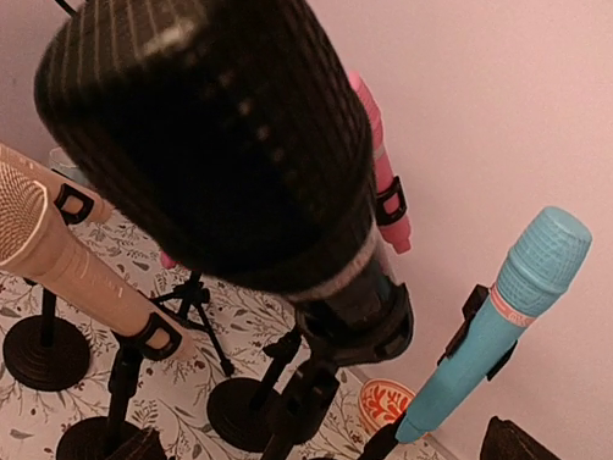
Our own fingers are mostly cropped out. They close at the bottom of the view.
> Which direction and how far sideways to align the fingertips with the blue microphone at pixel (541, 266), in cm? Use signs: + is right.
12
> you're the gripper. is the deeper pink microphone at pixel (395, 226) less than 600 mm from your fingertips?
yes
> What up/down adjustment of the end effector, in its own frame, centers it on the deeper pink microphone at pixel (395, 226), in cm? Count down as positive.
7
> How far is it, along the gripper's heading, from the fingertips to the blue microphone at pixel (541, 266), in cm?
12
